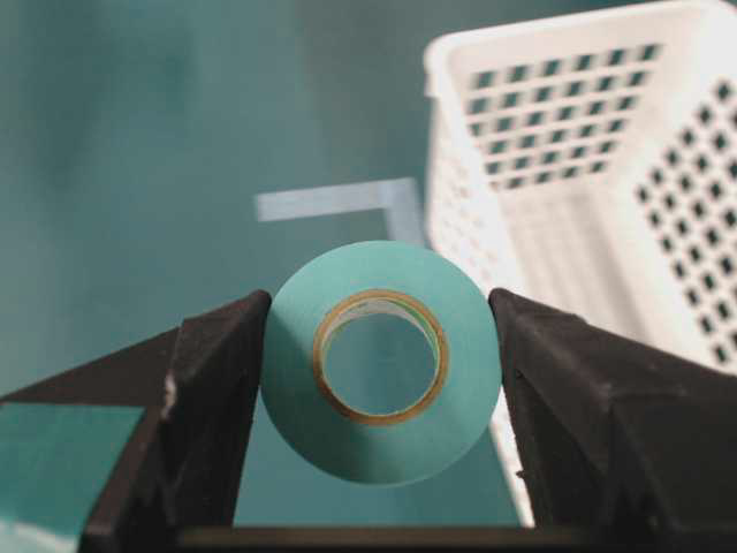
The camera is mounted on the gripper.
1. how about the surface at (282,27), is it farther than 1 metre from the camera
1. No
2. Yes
1. No
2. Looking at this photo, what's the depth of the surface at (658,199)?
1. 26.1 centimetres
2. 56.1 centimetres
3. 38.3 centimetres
3. 38.3 centimetres
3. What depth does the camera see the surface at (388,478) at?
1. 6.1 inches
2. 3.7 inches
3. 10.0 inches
1. 6.1 inches
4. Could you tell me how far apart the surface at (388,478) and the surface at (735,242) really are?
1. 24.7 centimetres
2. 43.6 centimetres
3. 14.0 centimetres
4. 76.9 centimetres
1. 24.7 centimetres
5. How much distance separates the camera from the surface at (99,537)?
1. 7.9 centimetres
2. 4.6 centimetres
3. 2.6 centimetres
1. 7.9 centimetres
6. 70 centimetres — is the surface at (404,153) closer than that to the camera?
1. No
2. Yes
2. Yes
